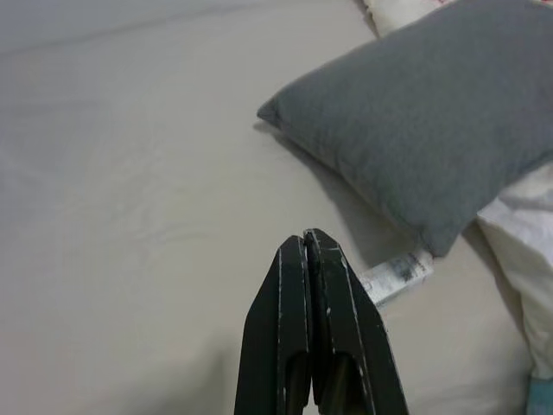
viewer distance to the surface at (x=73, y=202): 0.477 metres
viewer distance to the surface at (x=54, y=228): 0.453 metres
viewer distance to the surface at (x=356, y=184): 0.361 metres
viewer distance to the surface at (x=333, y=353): 0.065 metres
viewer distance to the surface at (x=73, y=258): 0.421 metres
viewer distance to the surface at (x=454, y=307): 0.343 metres
